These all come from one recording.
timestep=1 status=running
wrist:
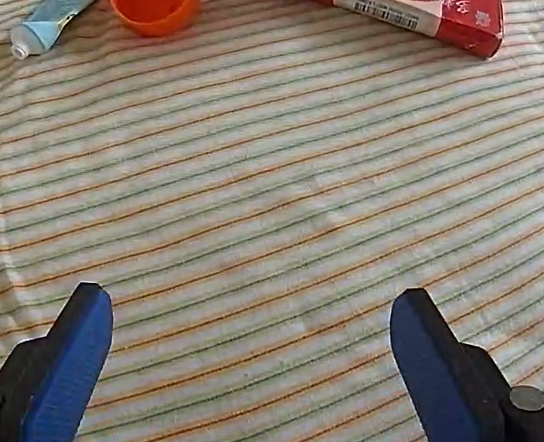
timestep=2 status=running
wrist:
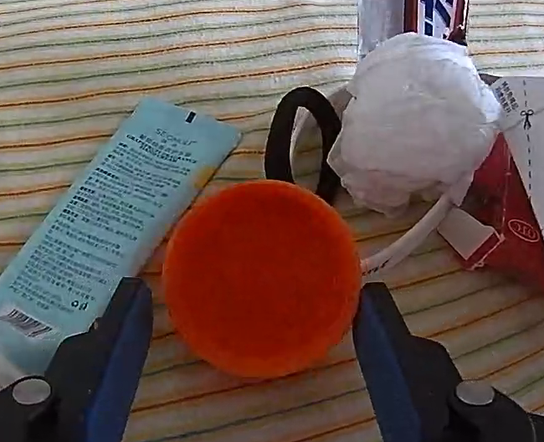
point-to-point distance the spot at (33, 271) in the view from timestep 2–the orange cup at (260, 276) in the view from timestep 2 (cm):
6
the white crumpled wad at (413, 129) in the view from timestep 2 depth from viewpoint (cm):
14
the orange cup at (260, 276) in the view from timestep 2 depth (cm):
11
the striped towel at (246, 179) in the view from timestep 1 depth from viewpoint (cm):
22
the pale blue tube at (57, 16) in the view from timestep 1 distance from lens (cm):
23
